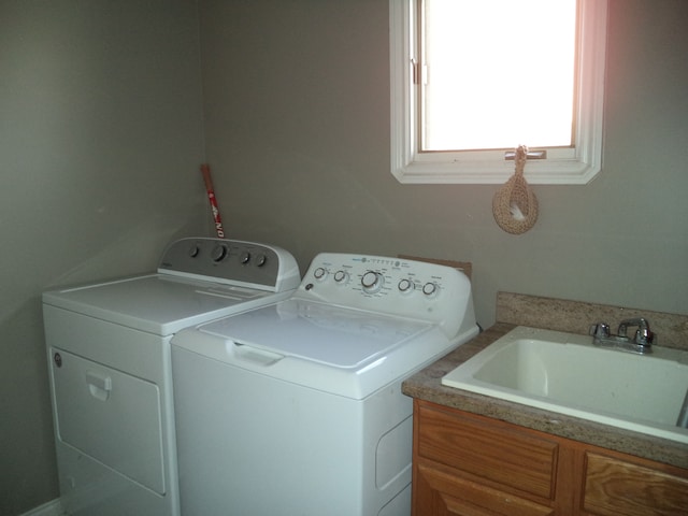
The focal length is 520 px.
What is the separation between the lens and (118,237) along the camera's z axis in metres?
2.10

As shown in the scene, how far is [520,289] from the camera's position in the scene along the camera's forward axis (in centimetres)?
161

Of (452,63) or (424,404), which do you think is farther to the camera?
(452,63)

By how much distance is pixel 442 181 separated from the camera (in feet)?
5.63

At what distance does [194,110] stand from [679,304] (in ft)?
6.67

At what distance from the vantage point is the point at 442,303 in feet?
4.95

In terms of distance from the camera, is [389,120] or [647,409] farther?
[389,120]

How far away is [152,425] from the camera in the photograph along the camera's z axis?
149 cm

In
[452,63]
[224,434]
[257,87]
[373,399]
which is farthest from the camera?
[257,87]

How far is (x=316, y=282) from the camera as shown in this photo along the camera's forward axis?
1786mm

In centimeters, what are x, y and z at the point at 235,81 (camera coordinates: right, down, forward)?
(-47, -78, 227)

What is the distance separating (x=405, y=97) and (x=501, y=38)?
13.8 inches

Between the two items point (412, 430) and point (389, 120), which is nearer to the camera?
point (412, 430)

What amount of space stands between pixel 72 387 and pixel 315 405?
1064 millimetres

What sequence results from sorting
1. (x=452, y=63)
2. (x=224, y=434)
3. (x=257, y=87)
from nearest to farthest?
(x=224, y=434), (x=452, y=63), (x=257, y=87)

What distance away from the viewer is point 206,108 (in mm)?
2395

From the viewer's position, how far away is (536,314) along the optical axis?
1.58m

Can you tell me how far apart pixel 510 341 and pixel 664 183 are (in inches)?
22.7

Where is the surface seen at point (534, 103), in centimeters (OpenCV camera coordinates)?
(60, -48, 161)

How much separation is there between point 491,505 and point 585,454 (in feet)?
0.81

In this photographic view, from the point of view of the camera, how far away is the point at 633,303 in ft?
4.69

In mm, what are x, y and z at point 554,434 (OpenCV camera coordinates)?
(411, 346, 1010)

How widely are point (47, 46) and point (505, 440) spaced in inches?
76.5
